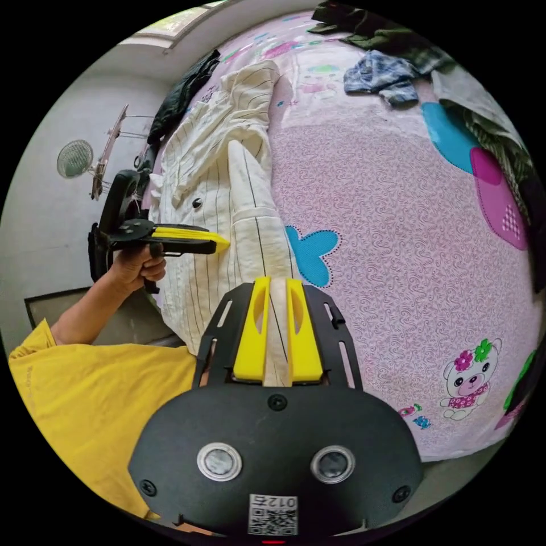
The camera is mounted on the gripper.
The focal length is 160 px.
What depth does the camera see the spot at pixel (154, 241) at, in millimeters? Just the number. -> 165
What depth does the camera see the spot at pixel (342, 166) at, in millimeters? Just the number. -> 134
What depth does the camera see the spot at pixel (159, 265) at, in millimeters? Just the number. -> 205
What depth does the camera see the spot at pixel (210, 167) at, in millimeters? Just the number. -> 226
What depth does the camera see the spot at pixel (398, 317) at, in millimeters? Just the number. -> 121
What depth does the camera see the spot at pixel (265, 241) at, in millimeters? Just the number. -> 155
